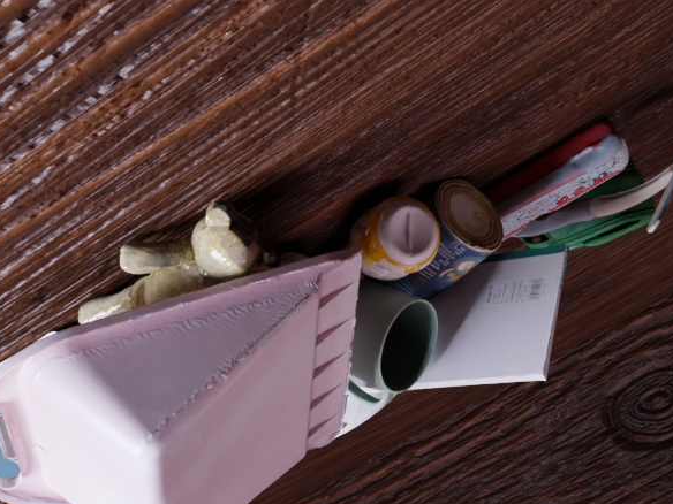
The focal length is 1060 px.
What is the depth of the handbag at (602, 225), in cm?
116.9
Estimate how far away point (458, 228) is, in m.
0.898
